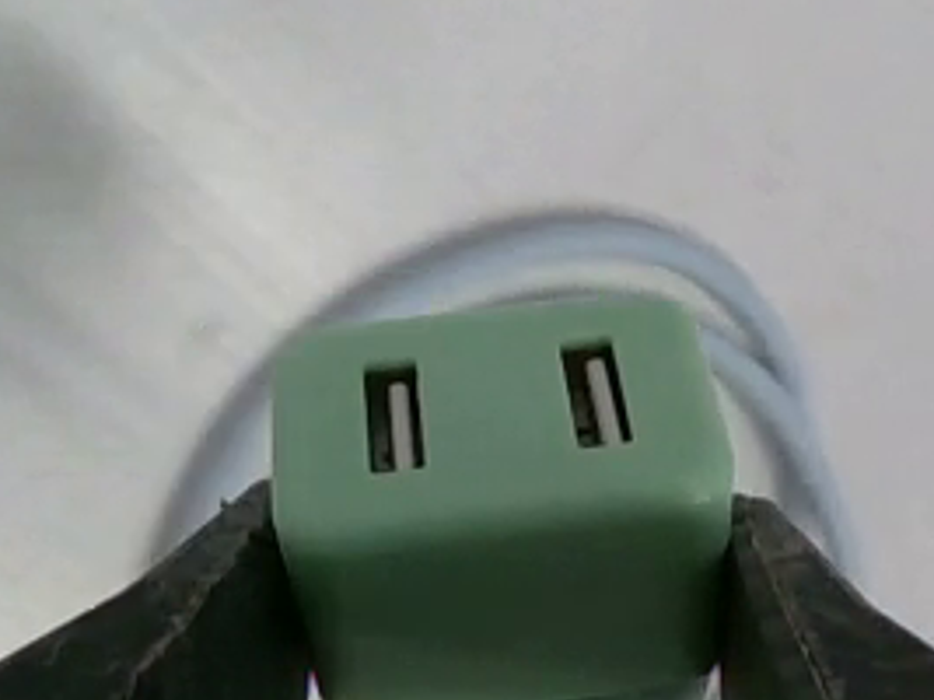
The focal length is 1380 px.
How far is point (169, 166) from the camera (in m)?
0.21
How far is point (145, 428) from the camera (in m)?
0.22
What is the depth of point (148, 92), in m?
0.20
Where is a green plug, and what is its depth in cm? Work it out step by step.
Location: (501, 481)
Endpoints: (285, 556), (730, 504)
Size in pixels = sqrt((730 - 285)**2 + (556 - 504)**2) = 448 px
True size ~ 3.9 cm
Depth = focal length * true size / size in pixels = 1380 * 3.9 / 448 = 12.0 cm
